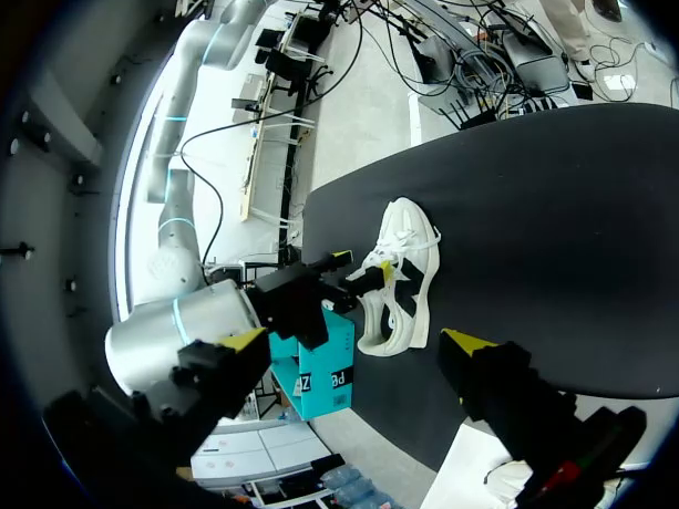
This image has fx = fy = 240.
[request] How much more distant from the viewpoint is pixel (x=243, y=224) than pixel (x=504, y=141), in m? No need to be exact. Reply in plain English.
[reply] 2.9 m.
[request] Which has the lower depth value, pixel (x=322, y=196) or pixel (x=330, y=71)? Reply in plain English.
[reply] Looks like pixel (x=322, y=196).
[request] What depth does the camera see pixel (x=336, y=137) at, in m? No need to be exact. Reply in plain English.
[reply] The camera is 2.3 m from pixel (x=336, y=137).
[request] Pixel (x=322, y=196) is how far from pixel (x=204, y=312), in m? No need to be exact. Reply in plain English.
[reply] It comes to 0.6 m.
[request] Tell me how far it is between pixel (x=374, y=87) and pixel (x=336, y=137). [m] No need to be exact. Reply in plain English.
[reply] I'd say 0.7 m.
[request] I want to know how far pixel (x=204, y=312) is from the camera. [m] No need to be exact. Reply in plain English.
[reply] Around 0.2 m.
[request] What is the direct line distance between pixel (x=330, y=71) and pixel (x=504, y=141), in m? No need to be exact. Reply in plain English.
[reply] I'd say 3.3 m.
